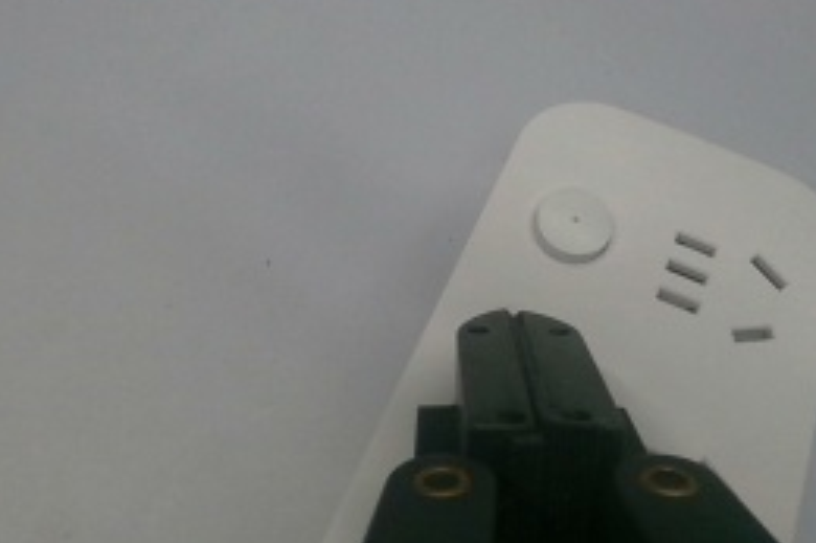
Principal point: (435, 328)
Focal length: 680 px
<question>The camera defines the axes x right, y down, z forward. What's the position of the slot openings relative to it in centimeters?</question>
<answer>[4.6, -1.0, 12.4]</answer>
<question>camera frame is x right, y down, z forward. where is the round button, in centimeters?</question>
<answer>[2.5, -1.9, 12.4]</answer>
